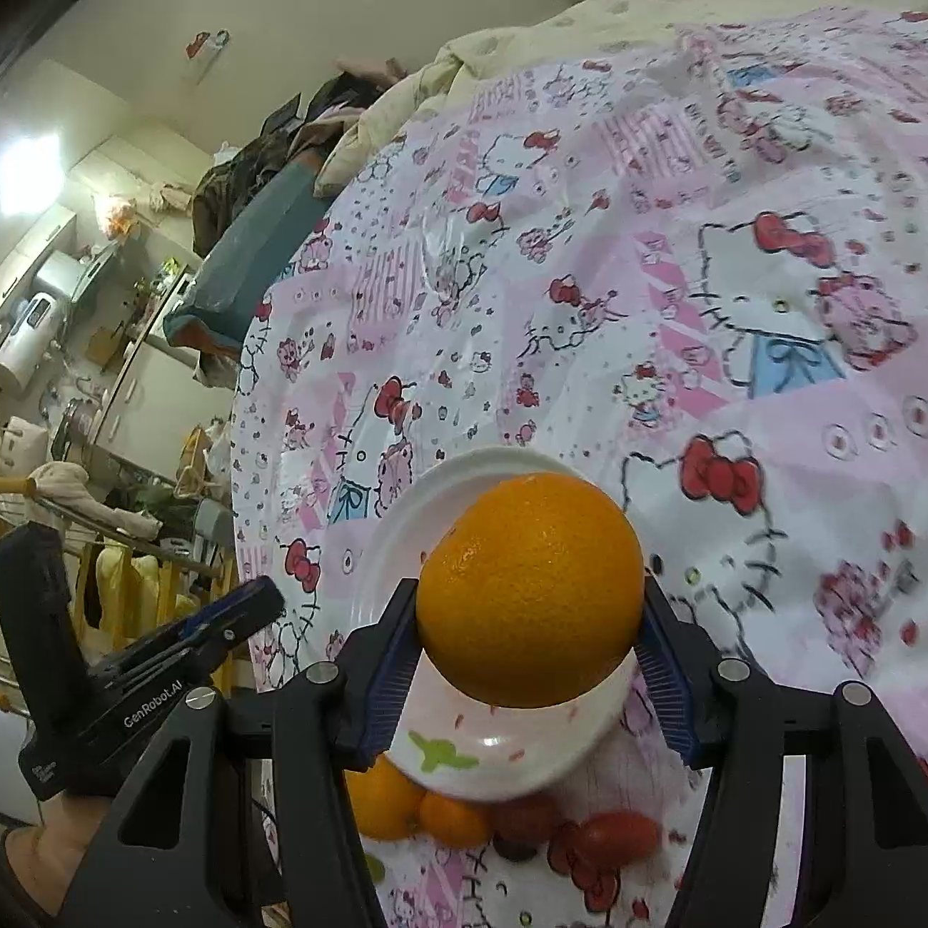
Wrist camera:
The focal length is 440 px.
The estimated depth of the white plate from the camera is 21 cm.
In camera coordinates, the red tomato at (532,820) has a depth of 17 cm.
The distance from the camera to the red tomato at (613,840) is 14 cm.
